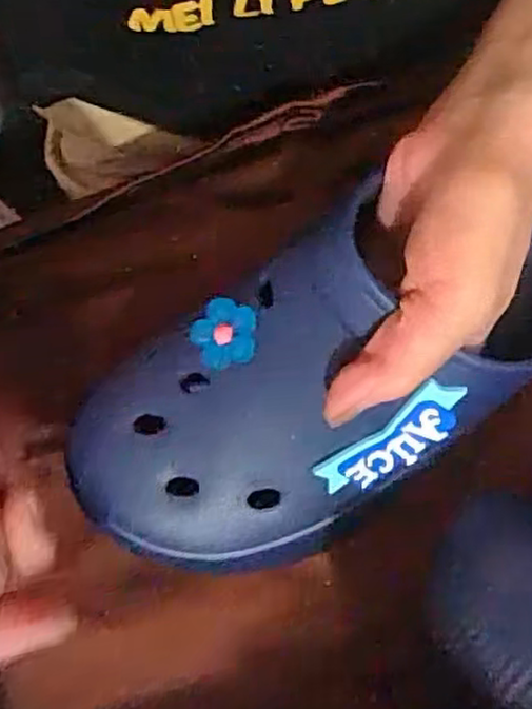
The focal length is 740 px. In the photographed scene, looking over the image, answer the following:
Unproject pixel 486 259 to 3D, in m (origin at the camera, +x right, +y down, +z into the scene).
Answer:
(0.068, -0.029, 0.219)

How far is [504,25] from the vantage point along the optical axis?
0.833 ft

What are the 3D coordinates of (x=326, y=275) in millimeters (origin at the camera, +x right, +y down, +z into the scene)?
(21, -27, 247)

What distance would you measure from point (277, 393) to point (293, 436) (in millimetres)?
17

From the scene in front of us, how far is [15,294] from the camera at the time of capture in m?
0.363

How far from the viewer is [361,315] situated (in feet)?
0.806

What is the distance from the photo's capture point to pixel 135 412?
0.954 ft

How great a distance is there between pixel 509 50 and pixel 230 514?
0.648ft

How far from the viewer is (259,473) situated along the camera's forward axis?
283 millimetres

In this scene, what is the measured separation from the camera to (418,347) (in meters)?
0.229

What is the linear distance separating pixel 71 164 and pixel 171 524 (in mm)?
269

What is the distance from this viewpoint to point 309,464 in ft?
0.912

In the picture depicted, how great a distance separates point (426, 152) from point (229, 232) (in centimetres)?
12.0

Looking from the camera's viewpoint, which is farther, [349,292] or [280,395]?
[280,395]

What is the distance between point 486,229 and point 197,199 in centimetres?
17.1

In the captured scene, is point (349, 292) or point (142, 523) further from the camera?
point (142, 523)

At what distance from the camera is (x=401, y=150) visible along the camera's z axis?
0.827ft

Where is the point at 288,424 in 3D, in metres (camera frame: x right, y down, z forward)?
(0.010, 0.023, 0.274)

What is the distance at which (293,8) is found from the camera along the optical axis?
0.265m

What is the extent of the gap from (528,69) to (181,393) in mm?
169
